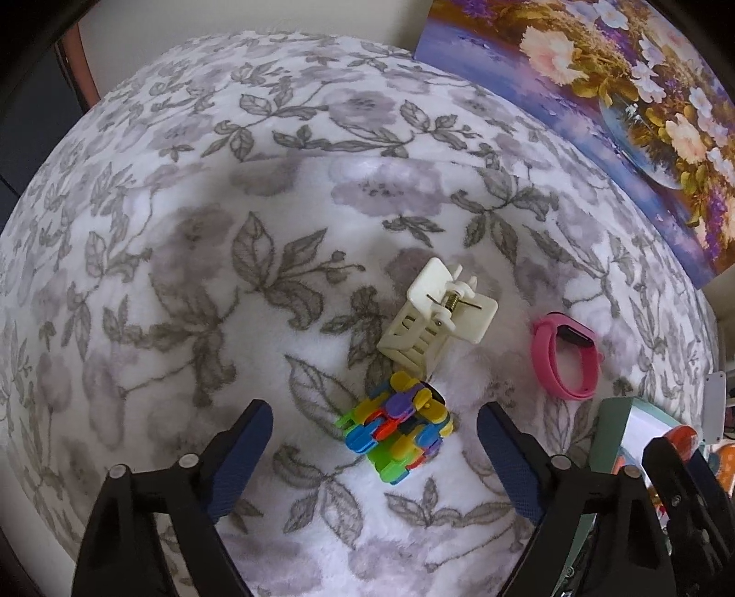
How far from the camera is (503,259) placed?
168mm

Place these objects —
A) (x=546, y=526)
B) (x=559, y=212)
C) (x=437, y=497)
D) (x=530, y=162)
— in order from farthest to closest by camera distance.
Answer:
(x=530, y=162) → (x=559, y=212) → (x=437, y=497) → (x=546, y=526)

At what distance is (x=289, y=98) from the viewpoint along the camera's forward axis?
187 mm

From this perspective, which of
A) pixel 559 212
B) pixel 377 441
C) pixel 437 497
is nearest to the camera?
pixel 377 441

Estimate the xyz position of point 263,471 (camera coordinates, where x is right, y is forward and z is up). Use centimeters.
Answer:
(-5.5, 12.1, -7.5)

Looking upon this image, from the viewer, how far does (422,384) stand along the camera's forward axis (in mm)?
114

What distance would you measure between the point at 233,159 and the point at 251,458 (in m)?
0.194

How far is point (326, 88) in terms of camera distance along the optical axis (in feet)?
0.643

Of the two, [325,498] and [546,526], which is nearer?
[546,526]

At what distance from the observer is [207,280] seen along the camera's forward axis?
13.9cm

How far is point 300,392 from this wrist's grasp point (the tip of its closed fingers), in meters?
0.035

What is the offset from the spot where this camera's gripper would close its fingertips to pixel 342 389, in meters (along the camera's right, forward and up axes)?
(-0.015, 0.006, 0.002)

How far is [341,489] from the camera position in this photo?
124 millimetres

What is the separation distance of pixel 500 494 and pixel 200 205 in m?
0.260

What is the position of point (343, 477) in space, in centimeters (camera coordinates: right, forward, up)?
(-1.4, 12.6, -7.7)

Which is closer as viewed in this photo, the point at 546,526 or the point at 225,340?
the point at 546,526

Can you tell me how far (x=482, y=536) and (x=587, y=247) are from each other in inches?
9.29

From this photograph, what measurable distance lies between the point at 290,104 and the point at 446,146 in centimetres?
14.1

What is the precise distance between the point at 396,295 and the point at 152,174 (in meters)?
0.217

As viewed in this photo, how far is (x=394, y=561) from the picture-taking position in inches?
4.54

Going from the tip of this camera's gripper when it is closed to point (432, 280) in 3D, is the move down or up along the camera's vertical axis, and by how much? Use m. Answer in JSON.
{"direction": "up", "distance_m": 0.052}

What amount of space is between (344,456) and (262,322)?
0.080 metres

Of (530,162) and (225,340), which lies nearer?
(225,340)

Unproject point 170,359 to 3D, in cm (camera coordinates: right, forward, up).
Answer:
(-11.2, 12.6, -2.0)

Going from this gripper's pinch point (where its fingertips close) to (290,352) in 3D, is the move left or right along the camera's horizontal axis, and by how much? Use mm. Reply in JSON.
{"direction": "left", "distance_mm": 41}

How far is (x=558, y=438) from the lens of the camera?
0.473 ft

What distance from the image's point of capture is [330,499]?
122mm
